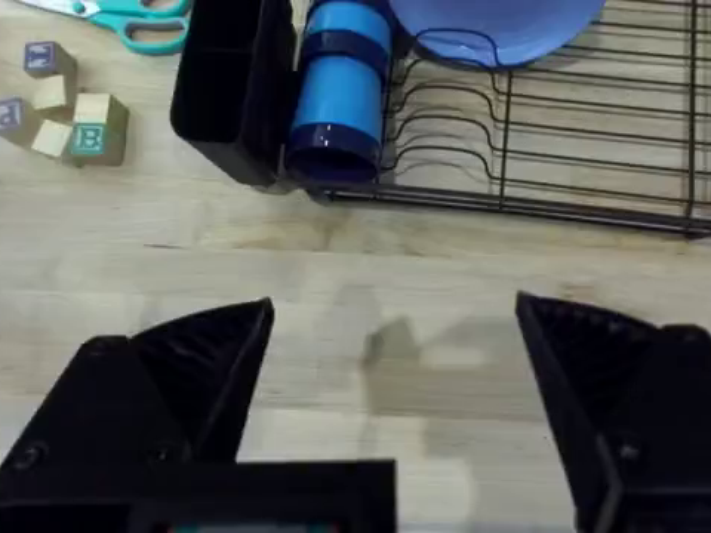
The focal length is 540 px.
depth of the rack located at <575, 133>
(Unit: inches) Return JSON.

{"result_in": 19.1}

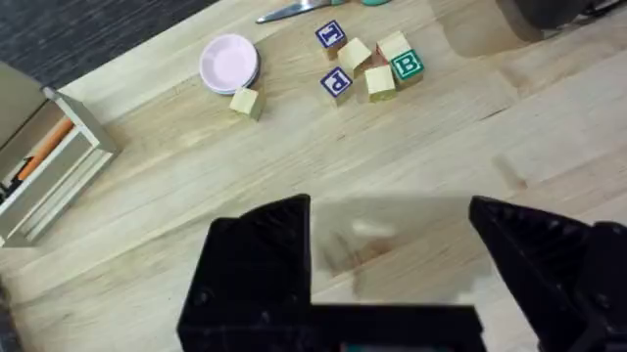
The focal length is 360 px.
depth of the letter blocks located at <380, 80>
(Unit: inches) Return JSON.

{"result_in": 16.2}

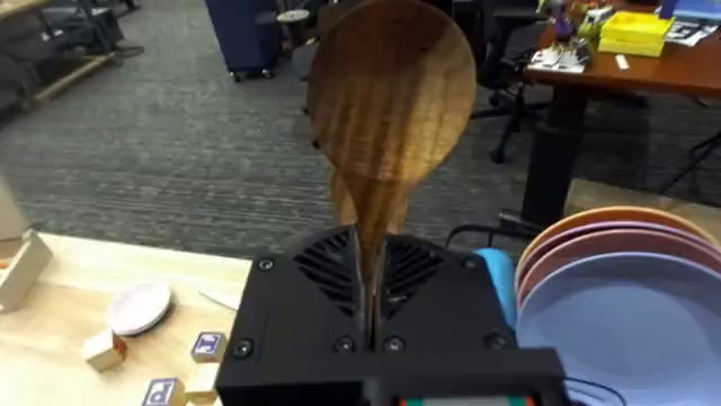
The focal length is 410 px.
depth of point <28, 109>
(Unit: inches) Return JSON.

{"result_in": 138.1}

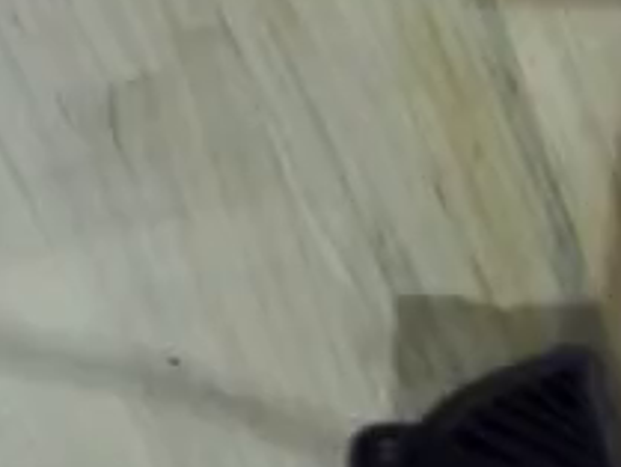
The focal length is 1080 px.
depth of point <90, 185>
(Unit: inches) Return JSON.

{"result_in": 8.0}

